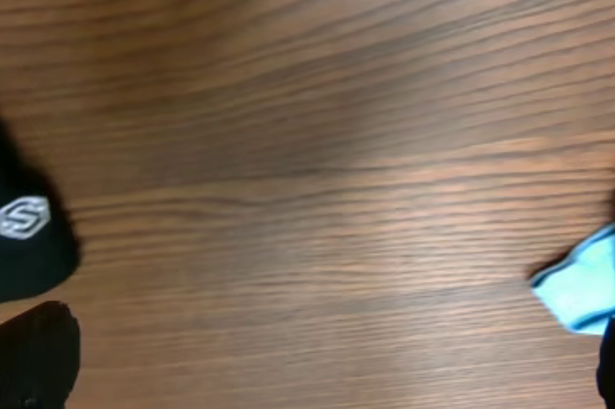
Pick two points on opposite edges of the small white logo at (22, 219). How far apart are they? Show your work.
True size ~ 1.8 cm
Endpoints: (22, 196), (22, 239)
Apparent size = 239 - 196 = 43 px
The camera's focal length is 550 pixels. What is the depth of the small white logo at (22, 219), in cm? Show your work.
Distance = focal length * true size / apparent size = 550 * 1.8 / 43 = 23.0 cm
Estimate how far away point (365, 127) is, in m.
0.23
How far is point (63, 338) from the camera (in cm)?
9.2
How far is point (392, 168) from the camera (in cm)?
23.9
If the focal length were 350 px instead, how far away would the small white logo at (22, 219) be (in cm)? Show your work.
Distance = focal length * true size / apparent size = 350 * 1.8 / 43 = 14.7 cm
